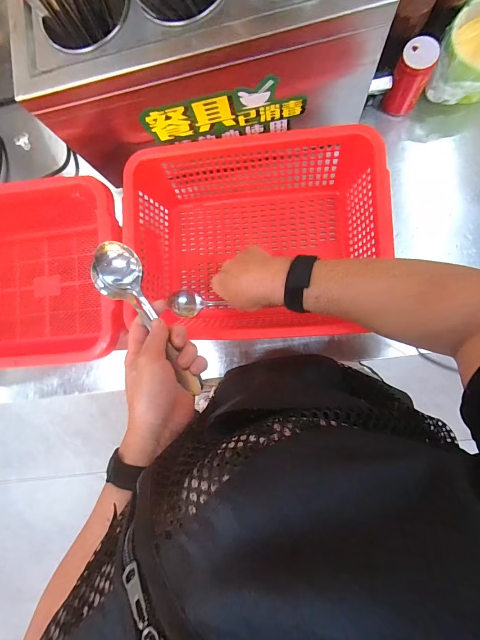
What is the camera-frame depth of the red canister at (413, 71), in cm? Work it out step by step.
Edges: (428, 36), (393, 116)
True size across the line of sight ≈ 12.4 cm
Apparent size = √((428 − 393)² + (116 − 36)²) = 87 px
Focal length ≈ 320 px
Depth = focal length × true size ÷ apparent size = 320 × 12.4 ÷ 87 = 45.6 cm
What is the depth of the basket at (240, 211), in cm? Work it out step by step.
Edges: (123, 231), (393, 231)
True size across the line of sight ≈ 39.1 cm
Apparent size = 393 − 123 = 270 px
Depth = focal length × true size ÷ apparent size = 320 × 39.1 ÷ 270 = 46.3 cm
